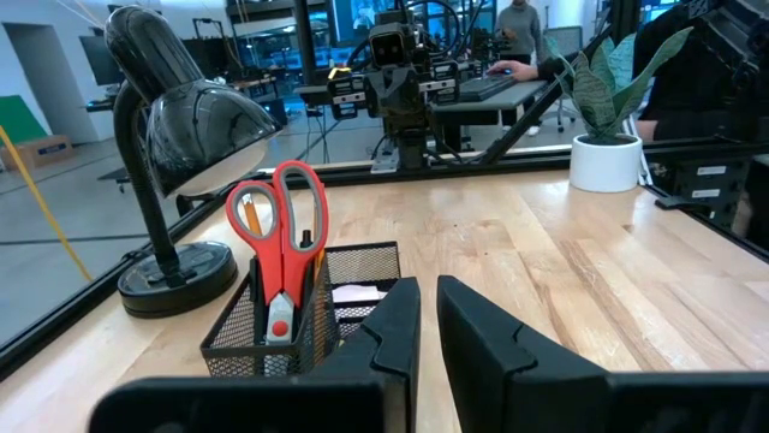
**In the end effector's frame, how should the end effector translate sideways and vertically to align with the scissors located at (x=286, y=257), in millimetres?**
Left by 79 millimetres; down by 58 millimetres.

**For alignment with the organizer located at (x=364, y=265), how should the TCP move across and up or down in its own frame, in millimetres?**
Left by 37 millimetres; down by 136 millimetres.

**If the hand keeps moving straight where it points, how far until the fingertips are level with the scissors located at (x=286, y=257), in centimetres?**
14.1 centimetres.

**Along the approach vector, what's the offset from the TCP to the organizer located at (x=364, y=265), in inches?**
11.4 inches.

